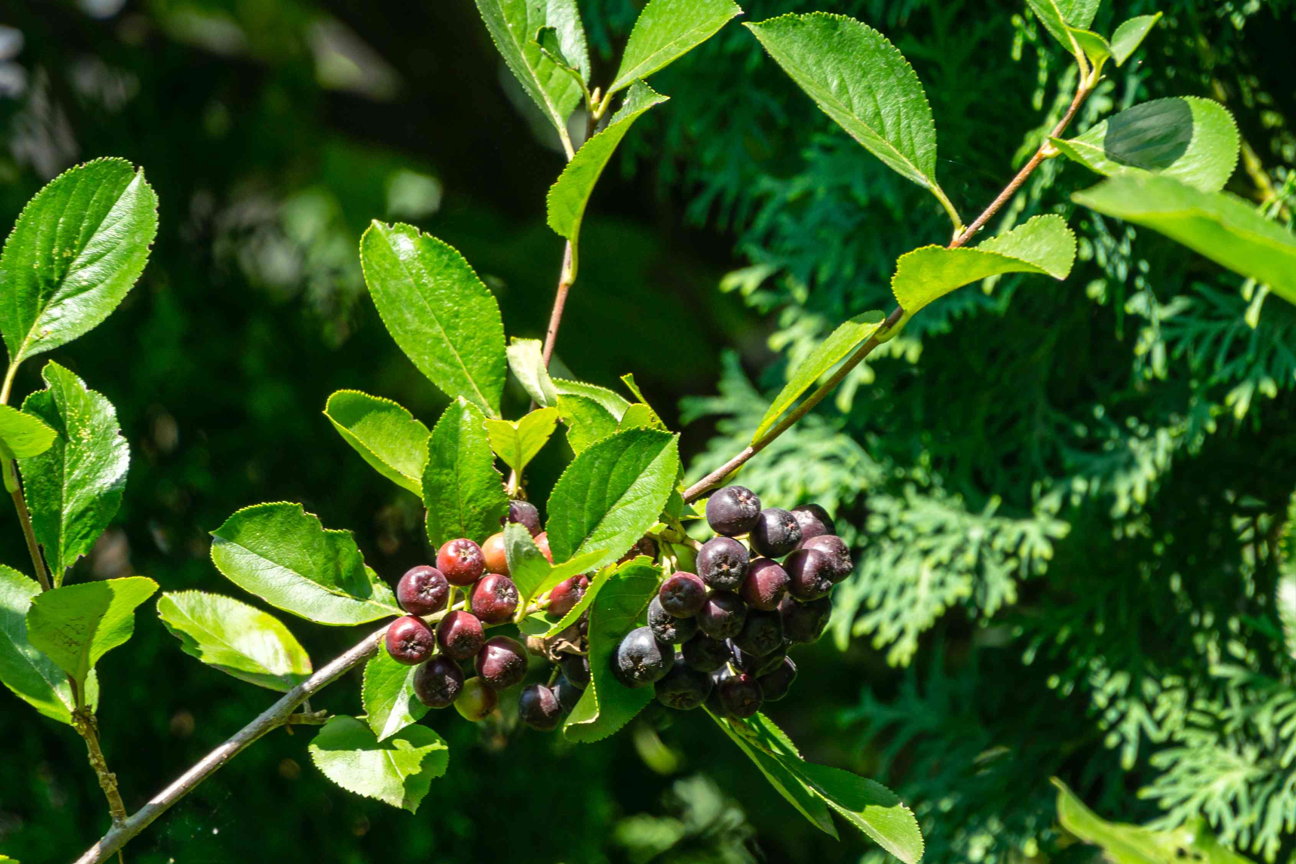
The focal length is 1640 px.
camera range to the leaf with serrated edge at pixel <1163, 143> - 30.2 cm
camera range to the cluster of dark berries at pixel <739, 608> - 31.1 cm
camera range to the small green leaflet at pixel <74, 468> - 32.8 cm
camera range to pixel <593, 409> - 32.1 cm
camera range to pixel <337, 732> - 32.3 cm
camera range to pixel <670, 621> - 30.9 cm
